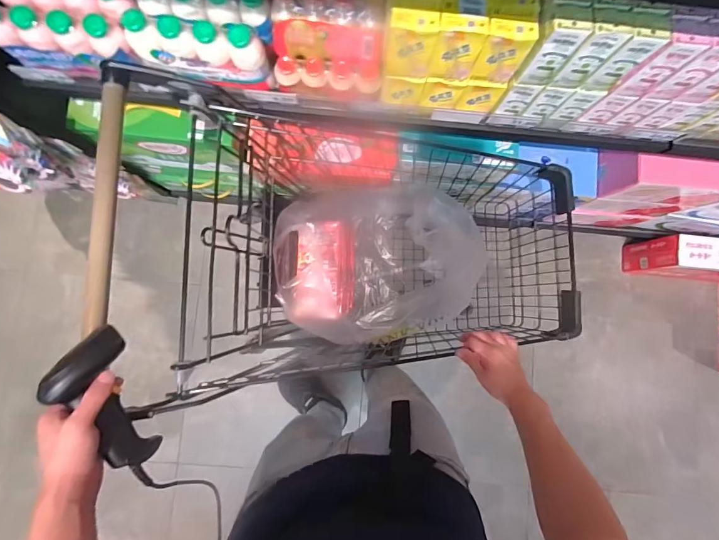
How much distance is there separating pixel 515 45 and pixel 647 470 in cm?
158.3

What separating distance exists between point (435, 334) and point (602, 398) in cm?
92.4

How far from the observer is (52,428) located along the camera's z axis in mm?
399

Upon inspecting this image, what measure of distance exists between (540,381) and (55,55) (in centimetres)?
156.6

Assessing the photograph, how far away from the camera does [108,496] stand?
1.236 m

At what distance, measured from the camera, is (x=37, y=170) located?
74.2 cm

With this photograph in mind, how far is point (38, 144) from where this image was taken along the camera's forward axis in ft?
2.336

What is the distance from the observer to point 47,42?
582mm

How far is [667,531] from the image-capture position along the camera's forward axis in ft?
4.460

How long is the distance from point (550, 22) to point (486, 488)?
4.450ft

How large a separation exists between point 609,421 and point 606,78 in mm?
1282

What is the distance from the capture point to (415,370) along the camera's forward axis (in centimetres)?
136.5

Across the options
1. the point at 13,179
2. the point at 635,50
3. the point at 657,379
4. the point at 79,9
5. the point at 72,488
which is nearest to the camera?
the point at 72,488

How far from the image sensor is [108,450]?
0.422 meters

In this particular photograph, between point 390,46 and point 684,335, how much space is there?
62.20 inches

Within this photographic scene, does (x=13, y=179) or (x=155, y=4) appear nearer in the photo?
(x=155, y=4)

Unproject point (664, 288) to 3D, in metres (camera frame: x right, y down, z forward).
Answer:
(1.156, 0.069, 1.403)

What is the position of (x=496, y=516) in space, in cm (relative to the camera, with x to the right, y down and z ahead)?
(45.3, 80.9, 126.7)

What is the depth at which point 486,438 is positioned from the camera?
4.342ft

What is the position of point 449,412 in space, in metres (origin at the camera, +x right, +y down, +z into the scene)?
(0.324, 0.511, 1.371)

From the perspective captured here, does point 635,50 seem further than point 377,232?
No

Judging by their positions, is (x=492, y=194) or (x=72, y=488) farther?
(x=492, y=194)

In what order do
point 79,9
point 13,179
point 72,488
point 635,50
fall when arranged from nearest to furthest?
point 72,488 → point 635,50 → point 79,9 → point 13,179
